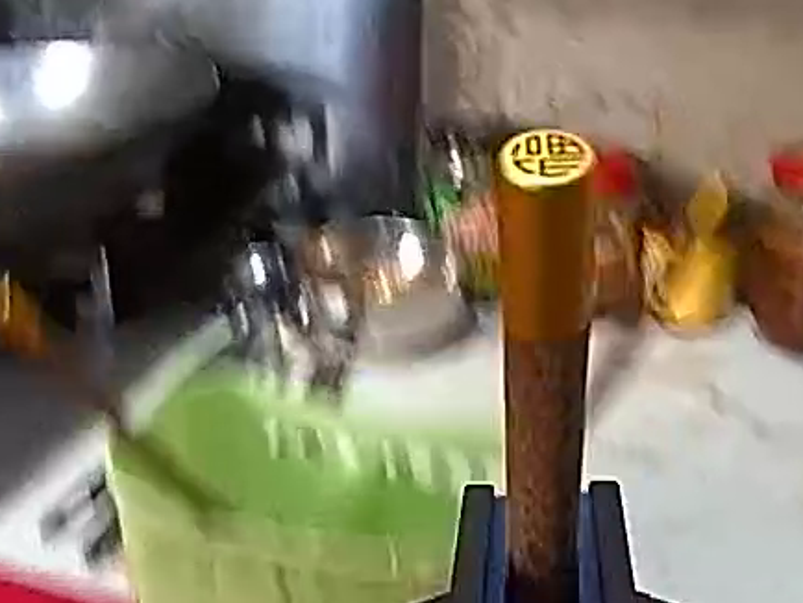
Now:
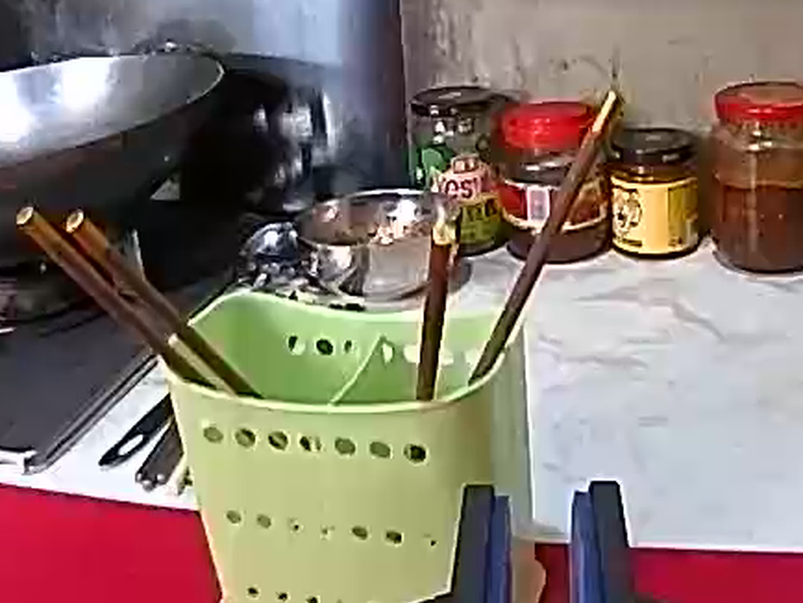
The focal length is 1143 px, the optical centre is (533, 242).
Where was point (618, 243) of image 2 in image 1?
[648, 309]
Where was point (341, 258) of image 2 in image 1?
[334, 303]
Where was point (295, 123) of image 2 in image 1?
[293, 138]
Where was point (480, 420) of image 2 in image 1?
hidden
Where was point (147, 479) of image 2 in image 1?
[92, 553]
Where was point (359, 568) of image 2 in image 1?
out of view
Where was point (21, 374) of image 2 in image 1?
out of view
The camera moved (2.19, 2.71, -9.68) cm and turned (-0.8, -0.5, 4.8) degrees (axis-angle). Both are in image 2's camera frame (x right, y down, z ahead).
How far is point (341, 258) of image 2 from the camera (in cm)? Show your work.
In image 1: (334, 303)
Lens distortion: small
Without the rotation = (334, 303) rotated by (0.8, 0.5, -4.8) degrees = (350, 303)
Parallax in y = 303 - 258 = 45 px
Pixels from centre = 303 - 242 = 61 px
Depth = (focal length * move down - pixels from centre * move ahead) / parallax = (1143 * 2.71 - 61 * (-9.68)) / 45 = (3097.53 - (-590.48)) / 45 = 3688.01 / 45 = 82.0 cm
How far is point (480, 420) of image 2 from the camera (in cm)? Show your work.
In image 1: hidden, so can't triangulate
Estimated depth ~ 42.5 cm
